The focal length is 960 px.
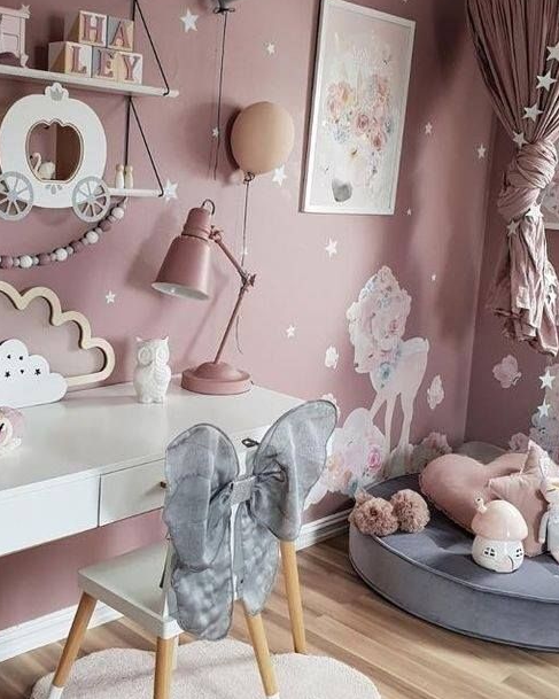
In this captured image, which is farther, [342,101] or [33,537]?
[342,101]

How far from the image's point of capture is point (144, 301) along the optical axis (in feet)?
8.80

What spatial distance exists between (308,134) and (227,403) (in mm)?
980

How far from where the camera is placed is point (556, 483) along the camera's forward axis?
307cm

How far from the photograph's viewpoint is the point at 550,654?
109 inches

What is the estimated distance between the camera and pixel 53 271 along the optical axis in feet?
8.01

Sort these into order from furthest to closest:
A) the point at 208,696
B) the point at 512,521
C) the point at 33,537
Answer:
1. the point at 512,521
2. the point at 208,696
3. the point at 33,537

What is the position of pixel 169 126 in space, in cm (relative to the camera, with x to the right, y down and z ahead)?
(-31, -62, 262)

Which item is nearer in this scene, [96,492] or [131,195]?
[96,492]

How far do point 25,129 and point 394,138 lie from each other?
1541 mm

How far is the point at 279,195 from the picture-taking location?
300 centimetres

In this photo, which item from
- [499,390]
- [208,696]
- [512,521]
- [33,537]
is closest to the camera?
[33,537]

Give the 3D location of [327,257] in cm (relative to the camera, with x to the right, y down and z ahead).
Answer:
(16, -31, 323)

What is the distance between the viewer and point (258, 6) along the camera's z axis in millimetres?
2784

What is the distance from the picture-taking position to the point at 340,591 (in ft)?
10.0

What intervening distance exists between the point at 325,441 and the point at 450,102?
6.52 feet

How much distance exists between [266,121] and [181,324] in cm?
64

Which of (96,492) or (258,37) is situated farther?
(258,37)

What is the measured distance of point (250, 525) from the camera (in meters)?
1.98

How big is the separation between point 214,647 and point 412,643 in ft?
1.89

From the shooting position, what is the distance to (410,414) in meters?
3.75

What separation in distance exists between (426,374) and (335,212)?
90 cm

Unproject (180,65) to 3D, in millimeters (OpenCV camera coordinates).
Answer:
(-273, -785, 2611)
